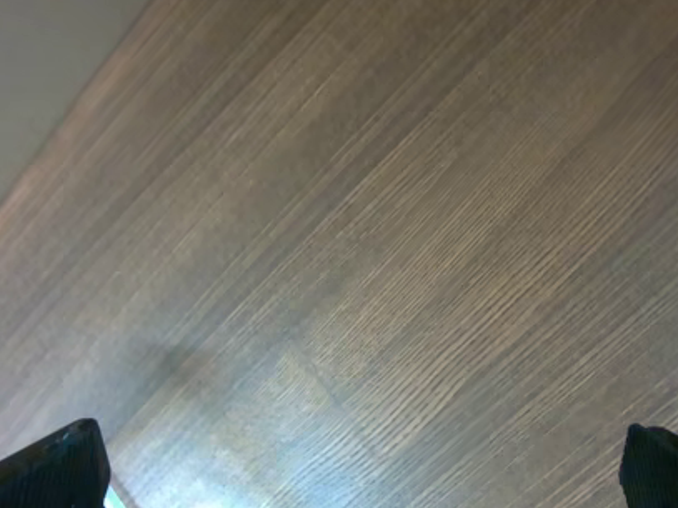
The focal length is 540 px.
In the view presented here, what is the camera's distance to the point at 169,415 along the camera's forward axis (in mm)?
406

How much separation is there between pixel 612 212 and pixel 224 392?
28.3 centimetres

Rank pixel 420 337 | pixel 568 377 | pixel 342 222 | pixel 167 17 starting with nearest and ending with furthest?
pixel 568 377 < pixel 420 337 < pixel 342 222 < pixel 167 17

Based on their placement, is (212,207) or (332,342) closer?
(332,342)

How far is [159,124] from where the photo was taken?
0.446 metres

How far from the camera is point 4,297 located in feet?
1.607

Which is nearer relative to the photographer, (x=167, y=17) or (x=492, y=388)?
(x=492, y=388)

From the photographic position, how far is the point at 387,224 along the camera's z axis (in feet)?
1.175

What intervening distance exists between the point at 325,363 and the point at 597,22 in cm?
27.7

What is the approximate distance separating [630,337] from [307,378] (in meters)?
0.202

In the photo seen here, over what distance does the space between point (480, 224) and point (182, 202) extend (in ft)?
0.754

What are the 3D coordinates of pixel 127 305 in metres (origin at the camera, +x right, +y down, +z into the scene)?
(-0.164, 0.040, 0.435)

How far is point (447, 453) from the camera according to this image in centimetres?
32.4

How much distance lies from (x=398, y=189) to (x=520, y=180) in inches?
3.10

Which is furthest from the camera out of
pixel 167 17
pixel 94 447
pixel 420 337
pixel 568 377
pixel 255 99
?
pixel 167 17

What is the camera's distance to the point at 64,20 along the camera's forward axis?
0.433 meters

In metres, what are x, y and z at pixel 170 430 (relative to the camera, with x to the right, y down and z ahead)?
(-0.122, 0.129, 0.404)

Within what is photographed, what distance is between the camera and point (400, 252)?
352 millimetres

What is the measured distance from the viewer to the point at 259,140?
0.406m

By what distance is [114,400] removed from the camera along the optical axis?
42.8cm

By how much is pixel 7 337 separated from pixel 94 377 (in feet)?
0.342

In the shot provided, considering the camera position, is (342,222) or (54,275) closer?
(342,222)

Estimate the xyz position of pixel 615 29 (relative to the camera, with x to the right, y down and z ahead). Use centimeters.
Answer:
(16.9, -13.7, 31.5)
